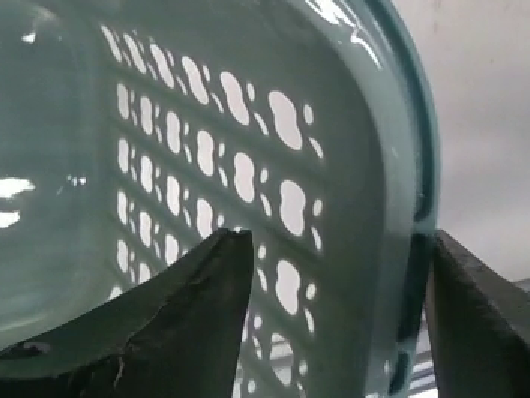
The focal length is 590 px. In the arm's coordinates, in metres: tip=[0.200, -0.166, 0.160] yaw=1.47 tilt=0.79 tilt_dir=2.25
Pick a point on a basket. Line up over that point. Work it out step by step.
Basket: pixel (304, 146)
Spot straight below the gripper: (332, 239)
Offset right in the image ≈ -0.006 m
Offset up in the image ≈ 0.025 m
Image right, in the arm's axes = (cos(yaw), sin(yaw)) = (cos(1.47), sin(1.47)) = (0.101, 0.995)
Image up, in the arm's axes = (-sin(yaw), cos(yaw)) = (-0.995, 0.101)
Move = offset right × image right + offset up × image up = -0.006 × (0.101, 0.995) + 0.025 × (-0.995, 0.101) = (-0.025, -0.003) m
Goal = tip + move = (0.200, -0.166) + (-0.025, -0.003) = (0.175, -0.169) m
Distance to move = √((-0.025)² + (-0.003)²) = 0.025 m
Lined up already (within 0.02 m)? 0.025 ≥ 0.02, so no
